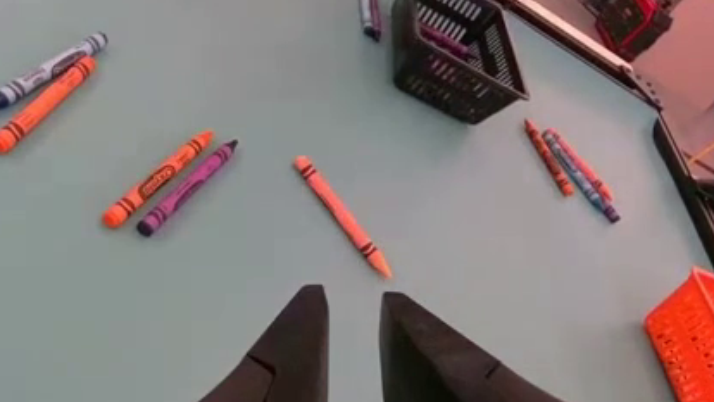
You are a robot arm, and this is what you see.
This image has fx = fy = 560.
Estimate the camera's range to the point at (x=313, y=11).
Approximately 47.6cm.

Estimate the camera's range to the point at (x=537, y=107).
Approximately 60.2cm.

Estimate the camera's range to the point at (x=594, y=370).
Approximately 37.8cm.

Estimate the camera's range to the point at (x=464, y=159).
Approximately 46.0cm.

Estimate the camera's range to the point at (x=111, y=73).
Approximately 30.9cm.

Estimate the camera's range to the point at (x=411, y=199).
Approximately 38.8cm.

